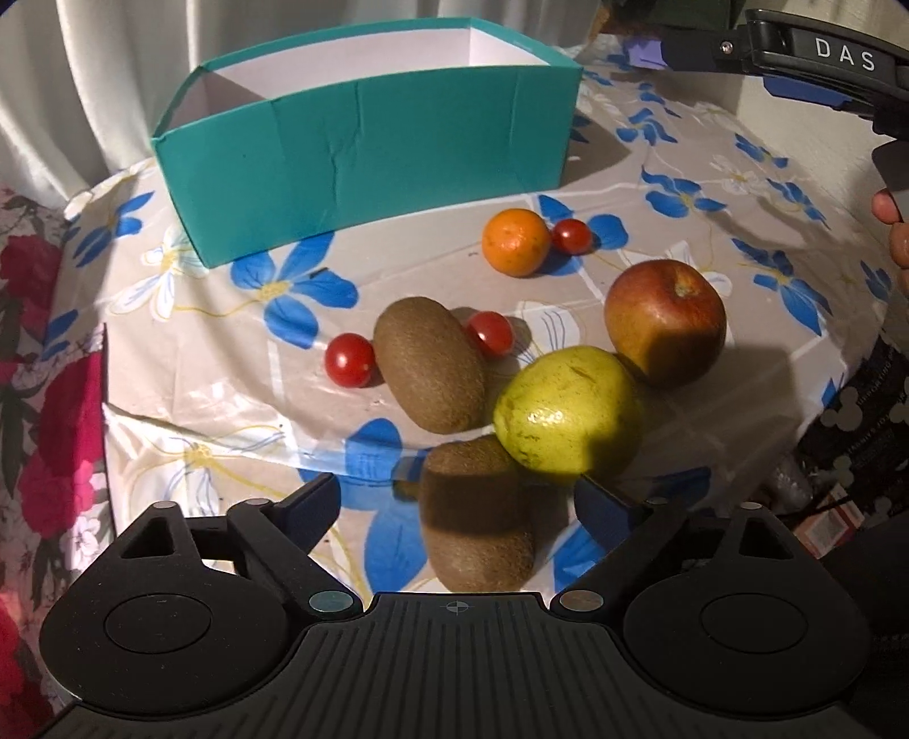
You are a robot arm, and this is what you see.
If a robot mixed up left and right and fetched what it thought was the right one of the red apple and the brown kiwi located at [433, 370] in this image, which would it bring, the brown kiwi or the red apple?
(a) the red apple (b) the brown kiwi
Answer:
(b)
Approaching the brown kiwi to sweep it apart from the red apple: come at it from the right or left, in camera terms?
(a) left (b) right
Answer:
(b)
With a close-up lens at one fixed working distance, which of the brown kiwi or the teal box located at [298, 137] would take more scanning to image completely?
(a) the brown kiwi (b) the teal box
Answer:
(b)
